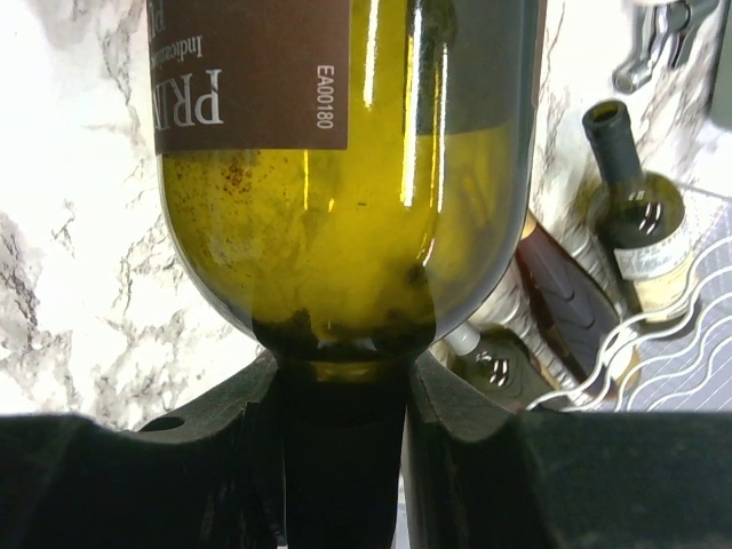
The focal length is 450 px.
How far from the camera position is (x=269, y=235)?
7.5 centimetres

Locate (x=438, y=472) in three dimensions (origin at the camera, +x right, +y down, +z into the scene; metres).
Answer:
(0.010, 0.028, 0.064)

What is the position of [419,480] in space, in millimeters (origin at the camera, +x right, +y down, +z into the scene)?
(10, 41, 90)

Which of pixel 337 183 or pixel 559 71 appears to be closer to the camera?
pixel 337 183

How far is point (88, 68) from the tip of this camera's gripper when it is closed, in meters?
0.200

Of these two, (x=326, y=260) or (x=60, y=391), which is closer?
(x=326, y=260)

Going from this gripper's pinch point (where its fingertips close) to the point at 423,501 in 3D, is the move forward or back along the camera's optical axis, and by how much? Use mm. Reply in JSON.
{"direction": "back", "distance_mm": 65}

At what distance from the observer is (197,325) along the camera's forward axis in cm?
31.7

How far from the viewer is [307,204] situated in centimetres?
7.1

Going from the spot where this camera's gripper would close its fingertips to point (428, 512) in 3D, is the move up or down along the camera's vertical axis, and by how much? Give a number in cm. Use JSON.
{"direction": "down", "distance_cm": 2.1}

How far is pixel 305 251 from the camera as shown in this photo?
0.075m

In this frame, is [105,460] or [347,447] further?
[347,447]

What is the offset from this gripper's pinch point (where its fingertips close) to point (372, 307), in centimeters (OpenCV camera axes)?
(0.6, -1.4, -6.9)

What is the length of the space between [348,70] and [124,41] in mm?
222

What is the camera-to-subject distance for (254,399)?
0.087 metres

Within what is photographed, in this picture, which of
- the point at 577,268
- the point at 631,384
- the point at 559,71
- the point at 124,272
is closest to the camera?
the point at 124,272

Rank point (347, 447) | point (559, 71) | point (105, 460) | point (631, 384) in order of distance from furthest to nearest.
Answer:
point (631, 384) → point (559, 71) → point (347, 447) → point (105, 460)

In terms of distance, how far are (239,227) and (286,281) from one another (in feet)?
0.040

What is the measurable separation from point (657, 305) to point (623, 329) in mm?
43

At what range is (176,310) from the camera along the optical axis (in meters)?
0.306

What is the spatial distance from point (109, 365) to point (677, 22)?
48.7 centimetres

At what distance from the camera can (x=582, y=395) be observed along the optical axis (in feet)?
1.513

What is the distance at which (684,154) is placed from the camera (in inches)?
17.86

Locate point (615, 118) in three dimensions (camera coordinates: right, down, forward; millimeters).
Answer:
(172, -111, 310)

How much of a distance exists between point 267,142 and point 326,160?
0.010 metres

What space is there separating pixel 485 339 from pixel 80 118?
321mm

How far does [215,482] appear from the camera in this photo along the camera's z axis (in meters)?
0.064
